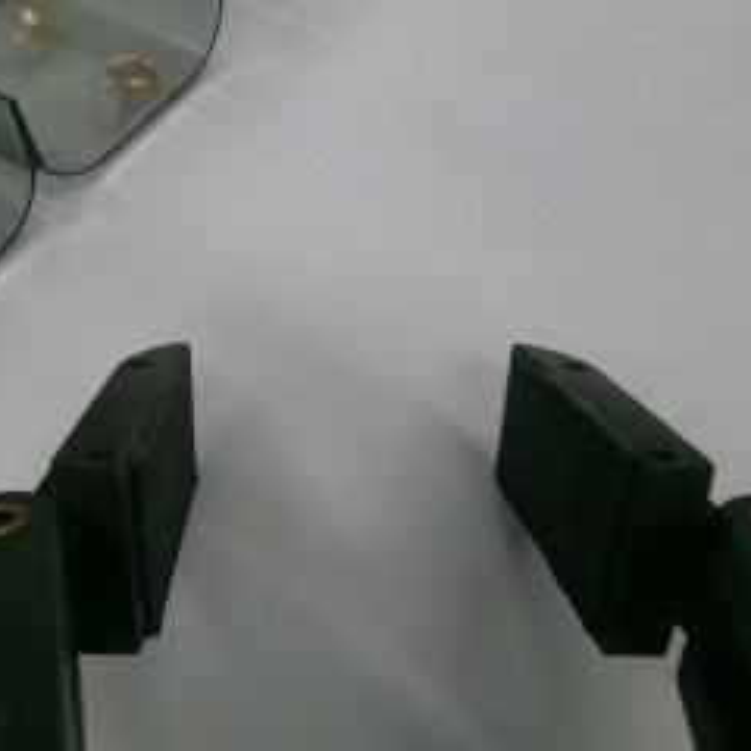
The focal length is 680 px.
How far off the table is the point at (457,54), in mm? 0 mm.
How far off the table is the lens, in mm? 103 mm.
